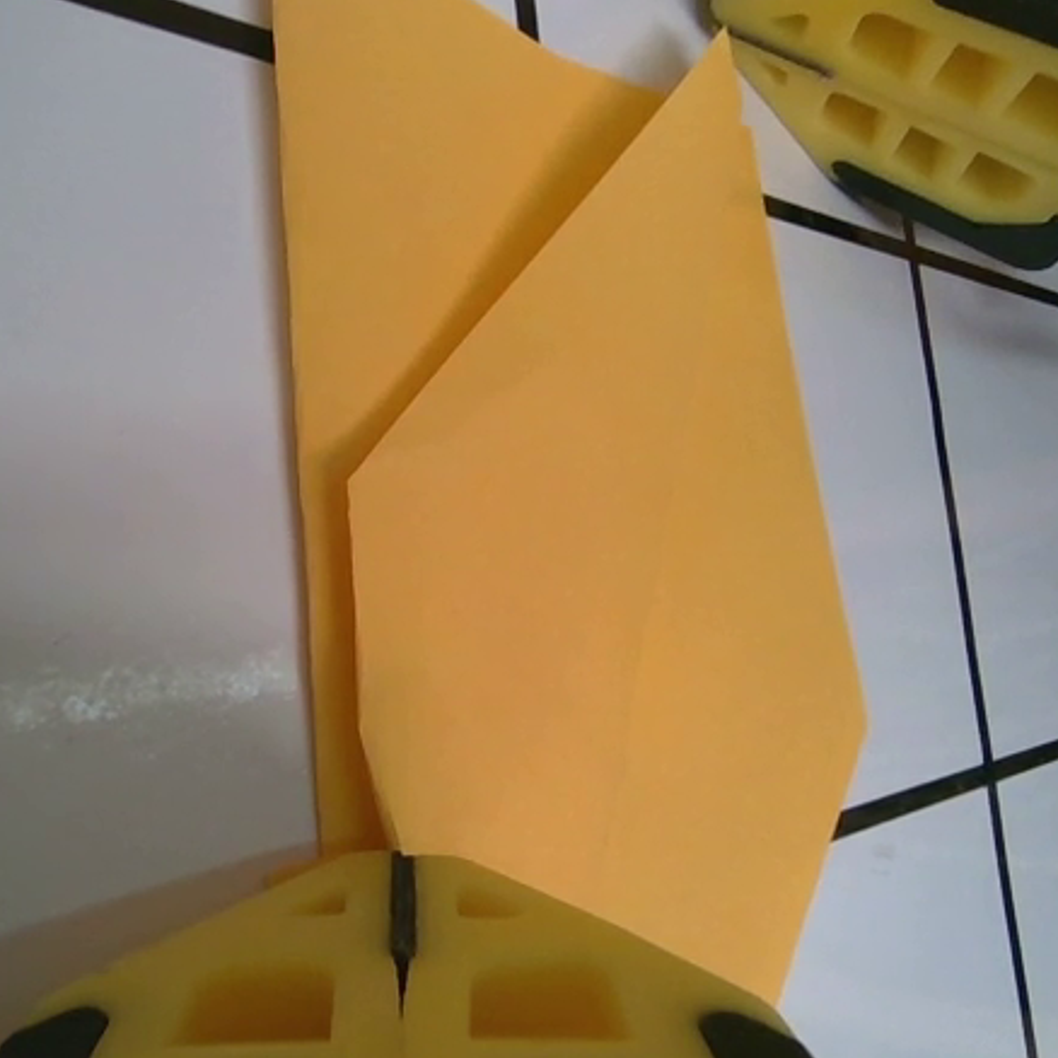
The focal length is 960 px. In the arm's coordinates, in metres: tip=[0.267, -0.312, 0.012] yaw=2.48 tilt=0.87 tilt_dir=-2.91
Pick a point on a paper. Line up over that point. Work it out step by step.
Paper: at (445, 141)
Going straight down, the gripper lands at: (373, 897)
Error right in the image ≈ 0.009 m
Error up in the image ≈ 0.087 m
Image right, in the arm's axes = (cos(yaw), sin(yaw)) = (cos(2.48), sin(2.48)) = (-0.789, 0.614)
Image up, in the arm's axes = (-sin(yaw), cos(yaw)) = (-0.614, -0.789)
Move = error right × image right + error up × image up = 0.009 × (-0.789, 0.614) + 0.087 × (-0.614, -0.789) = (-0.061, -0.063) m
Target = tip + move = (0.267, -0.312) + (-0.061, -0.063) = (0.206, -0.375) m
Distance to move = √((-0.061)² + (-0.063)²) = 0.088 m
Lined up before the move (within 0.02 m)? 0.088 ≥ 0.02, so no
